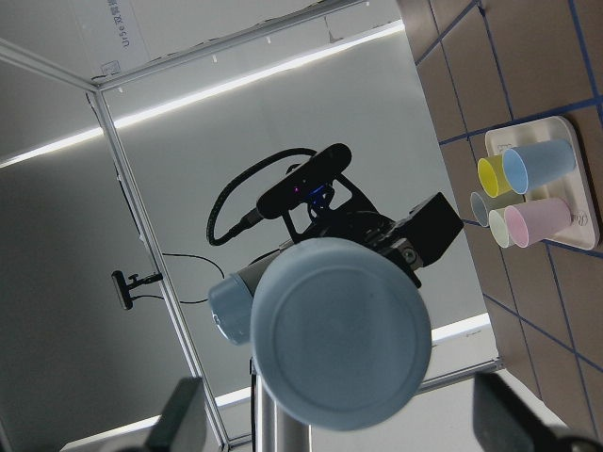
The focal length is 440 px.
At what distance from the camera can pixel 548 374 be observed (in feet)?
3.445

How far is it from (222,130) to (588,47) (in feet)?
6.986

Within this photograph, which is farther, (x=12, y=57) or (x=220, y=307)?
(x=12, y=57)

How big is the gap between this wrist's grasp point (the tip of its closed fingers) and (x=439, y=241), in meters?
0.122

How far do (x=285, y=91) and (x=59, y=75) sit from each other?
1514mm

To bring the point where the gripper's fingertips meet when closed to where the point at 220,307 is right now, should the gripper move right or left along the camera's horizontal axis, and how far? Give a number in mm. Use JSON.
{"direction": "left", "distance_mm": 96}

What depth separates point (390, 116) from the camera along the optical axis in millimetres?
2460

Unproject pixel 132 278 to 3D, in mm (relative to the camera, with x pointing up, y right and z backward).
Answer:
(-168, -533, -1333)

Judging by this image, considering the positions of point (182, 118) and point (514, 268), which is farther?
point (182, 118)

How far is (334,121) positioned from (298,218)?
2.088m

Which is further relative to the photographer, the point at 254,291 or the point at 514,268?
the point at 514,268

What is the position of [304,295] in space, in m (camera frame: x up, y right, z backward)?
(-0.025, -0.001, -0.149)

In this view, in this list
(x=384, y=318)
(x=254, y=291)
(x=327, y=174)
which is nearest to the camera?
(x=384, y=318)

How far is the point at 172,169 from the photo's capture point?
253.4cm

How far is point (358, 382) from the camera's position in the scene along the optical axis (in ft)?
0.493

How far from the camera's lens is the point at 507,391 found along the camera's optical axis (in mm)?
125

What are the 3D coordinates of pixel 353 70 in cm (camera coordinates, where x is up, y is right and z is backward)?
(85.8, 26.3, -243.4)

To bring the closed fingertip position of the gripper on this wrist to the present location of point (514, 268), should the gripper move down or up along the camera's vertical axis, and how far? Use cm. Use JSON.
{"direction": "down", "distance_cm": 4.9}

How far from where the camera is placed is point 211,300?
439 mm

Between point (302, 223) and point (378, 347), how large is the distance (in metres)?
0.330

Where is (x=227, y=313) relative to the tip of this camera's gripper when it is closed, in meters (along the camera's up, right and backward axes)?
(-0.028, -0.088, -0.268)

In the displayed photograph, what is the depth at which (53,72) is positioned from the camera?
104.4 cm

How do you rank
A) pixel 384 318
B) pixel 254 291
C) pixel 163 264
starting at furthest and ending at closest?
pixel 163 264, pixel 254 291, pixel 384 318

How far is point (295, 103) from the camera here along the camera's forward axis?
97.14 inches

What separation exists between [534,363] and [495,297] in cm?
20.4

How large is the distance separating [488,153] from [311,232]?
0.752m

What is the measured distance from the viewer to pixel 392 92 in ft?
8.016
